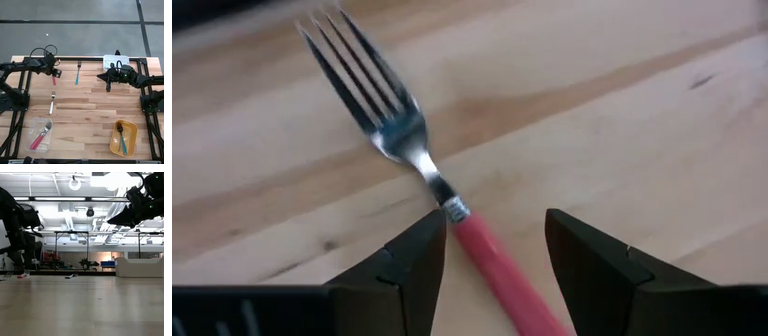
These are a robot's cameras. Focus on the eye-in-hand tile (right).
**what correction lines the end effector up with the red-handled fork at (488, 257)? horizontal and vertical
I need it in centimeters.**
0.2 centimetres left and 2.8 centimetres down

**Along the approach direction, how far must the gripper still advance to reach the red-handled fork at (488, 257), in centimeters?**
Roughly 1.8 centimetres

